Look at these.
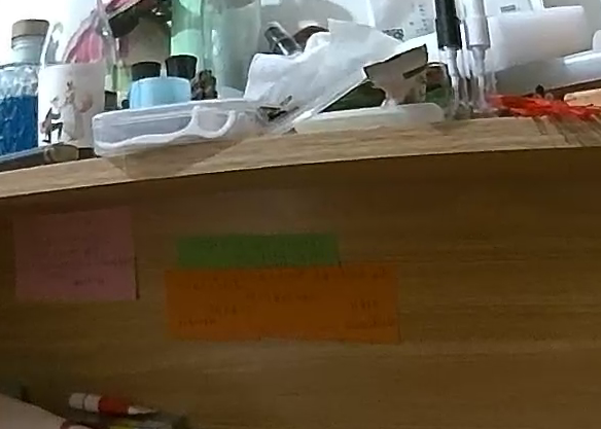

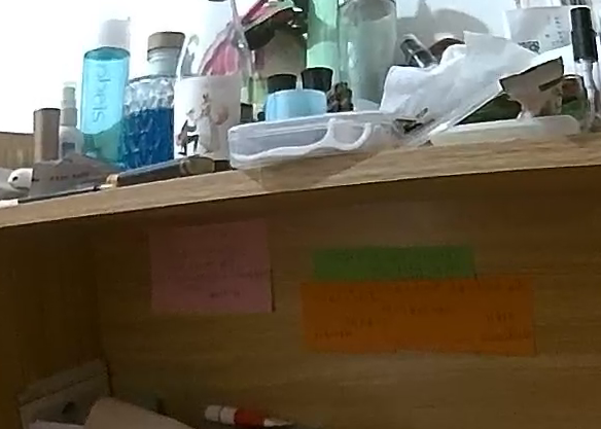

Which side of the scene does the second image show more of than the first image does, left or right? Left.
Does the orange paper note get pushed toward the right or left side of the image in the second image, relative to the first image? Right.
